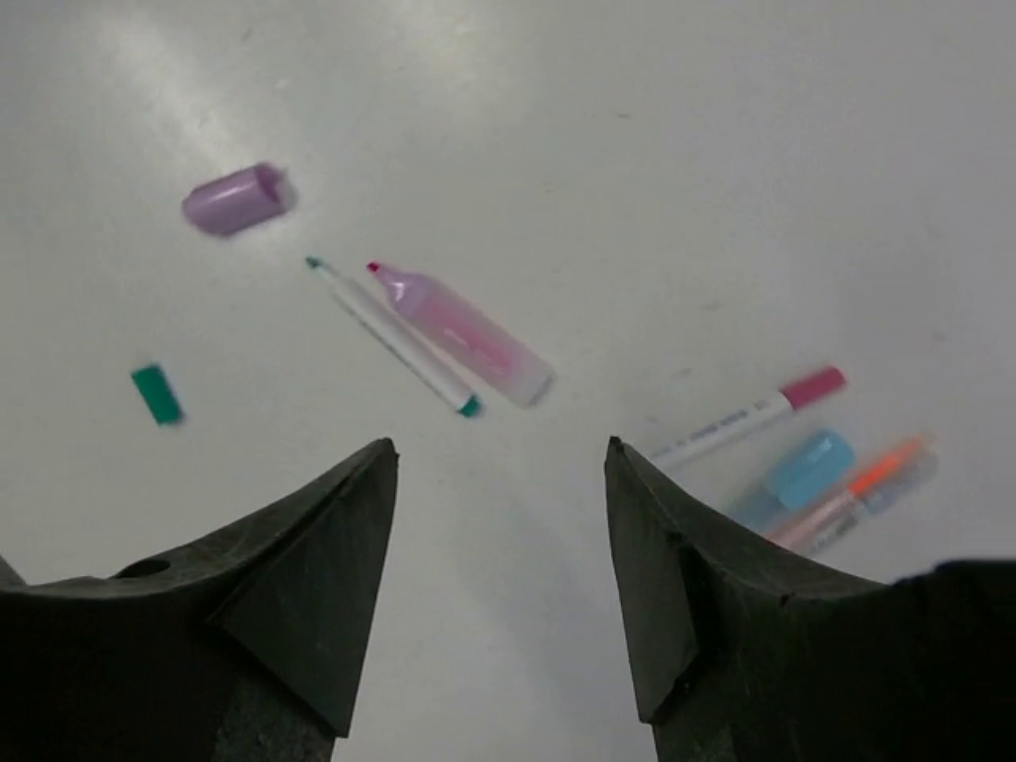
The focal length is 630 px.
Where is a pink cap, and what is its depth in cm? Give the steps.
Location: (819, 384)
Endpoints: (788, 400), (842, 373)
Size in the image = sqrt((842 - 788)^2 + (400 - 373)^2) = 60 px
Real size: about 3.1 cm
Depth = focal length * real size / size in the image = 630 * 3.1 / 60 = 32.5 cm
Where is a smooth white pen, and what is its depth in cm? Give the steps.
Location: (351, 294)
Endpoints: (309, 257), (477, 412)
Size in the image = sqrt((477 - 309)^2 + (412 - 257)^2) = 229 px
Real size: about 11.4 cm
Depth = focal length * real size / size in the image = 630 * 11.4 / 229 = 31.4 cm
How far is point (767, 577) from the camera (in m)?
0.07
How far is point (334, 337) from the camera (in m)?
0.32
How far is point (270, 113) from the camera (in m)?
0.29
